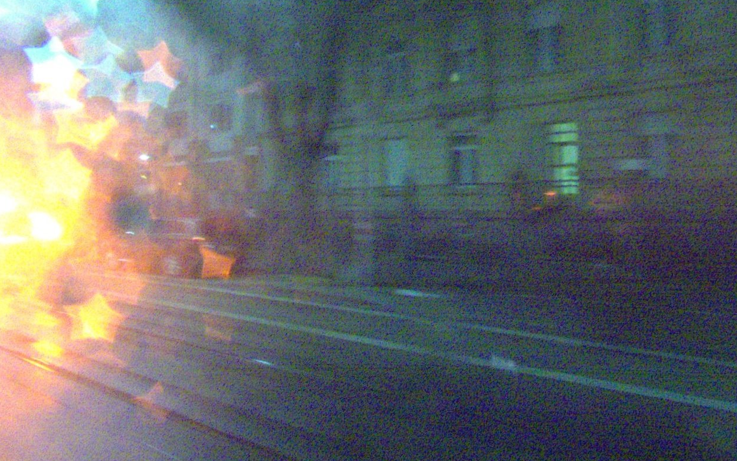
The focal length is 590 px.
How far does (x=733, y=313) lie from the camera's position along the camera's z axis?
27.7 feet

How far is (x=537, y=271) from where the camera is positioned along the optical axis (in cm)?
1282

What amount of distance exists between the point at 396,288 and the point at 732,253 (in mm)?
7923

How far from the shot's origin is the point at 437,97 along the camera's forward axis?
21127 mm

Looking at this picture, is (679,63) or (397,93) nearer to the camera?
(679,63)

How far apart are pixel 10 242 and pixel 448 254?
10.7m

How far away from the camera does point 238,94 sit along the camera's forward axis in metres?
28.3

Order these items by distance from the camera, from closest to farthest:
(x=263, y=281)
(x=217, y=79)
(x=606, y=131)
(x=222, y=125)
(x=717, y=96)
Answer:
1. (x=263, y=281)
2. (x=717, y=96)
3. (x=606, y=131)
4. (x=217, y=79)
5. (x=222, y=125)

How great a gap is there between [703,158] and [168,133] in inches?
1032

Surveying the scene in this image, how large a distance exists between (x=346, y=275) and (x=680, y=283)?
6.23 meters

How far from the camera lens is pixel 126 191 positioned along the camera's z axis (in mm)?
35672

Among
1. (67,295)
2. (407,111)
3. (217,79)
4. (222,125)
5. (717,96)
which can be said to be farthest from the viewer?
(222,125)

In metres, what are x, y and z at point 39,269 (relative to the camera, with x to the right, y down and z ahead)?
(-5.90, 0.68, 10.24)

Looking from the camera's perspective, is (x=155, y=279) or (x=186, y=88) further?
(x=186, y=88)

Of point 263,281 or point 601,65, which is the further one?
point 601,65

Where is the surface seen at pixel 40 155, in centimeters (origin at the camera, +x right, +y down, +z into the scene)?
(-2684, -593, 4630)

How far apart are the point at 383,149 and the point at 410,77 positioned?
2923 mm

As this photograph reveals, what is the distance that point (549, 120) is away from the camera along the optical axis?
19.1m

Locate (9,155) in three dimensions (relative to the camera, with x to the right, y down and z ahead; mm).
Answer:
(-29356, -5970, 46105)

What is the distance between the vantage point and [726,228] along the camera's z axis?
13.4 metres

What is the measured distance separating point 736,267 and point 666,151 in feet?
18.0

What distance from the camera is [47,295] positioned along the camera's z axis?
10.3 m

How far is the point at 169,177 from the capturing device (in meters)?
32.6
